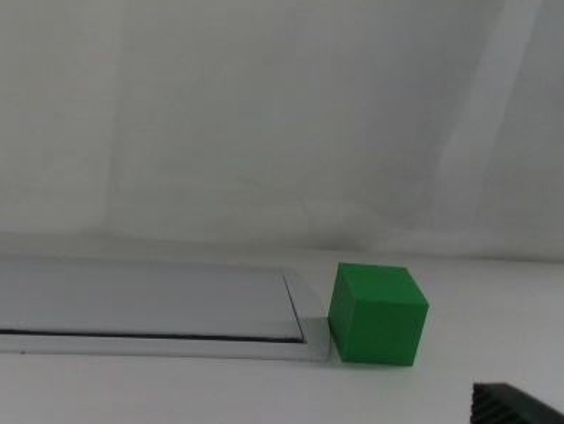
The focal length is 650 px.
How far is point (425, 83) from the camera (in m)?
0.542
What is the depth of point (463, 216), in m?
0.607
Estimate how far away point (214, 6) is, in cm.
49.8
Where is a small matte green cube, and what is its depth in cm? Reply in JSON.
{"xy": [379, 306], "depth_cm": 42.2}
